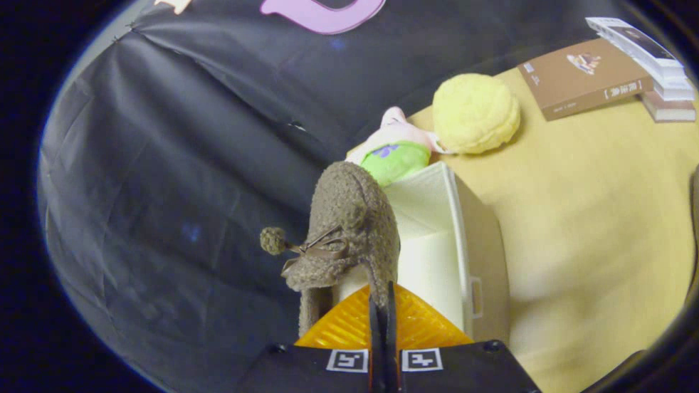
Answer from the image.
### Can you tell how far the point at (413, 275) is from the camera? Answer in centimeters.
34.6 cm

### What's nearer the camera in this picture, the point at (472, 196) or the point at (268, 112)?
The point at (472, 196)

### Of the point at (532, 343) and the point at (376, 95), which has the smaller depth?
The point at (532, 343)

